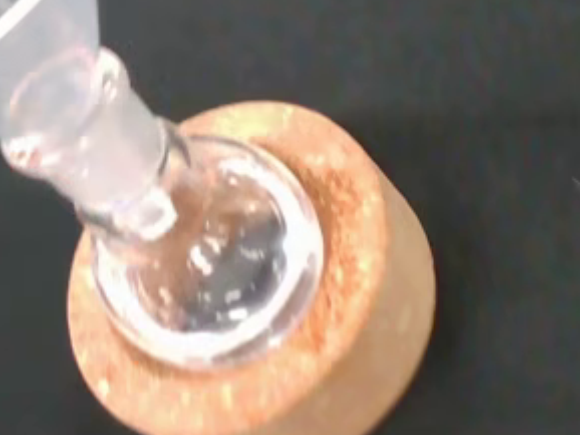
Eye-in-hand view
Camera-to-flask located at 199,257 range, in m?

The depth is 0.251 m.

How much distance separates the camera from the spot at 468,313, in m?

0.270 m, roughly.

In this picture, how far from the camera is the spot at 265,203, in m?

Depth: 0.258 m.

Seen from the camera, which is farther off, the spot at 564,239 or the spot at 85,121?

The spot at 564,239 sits farther back.

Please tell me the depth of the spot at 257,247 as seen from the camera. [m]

Its depth is about 0.253 m.

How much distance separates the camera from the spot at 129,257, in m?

Somewhere near 0.251 m.

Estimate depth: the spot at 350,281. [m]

0.252 m, roughly.

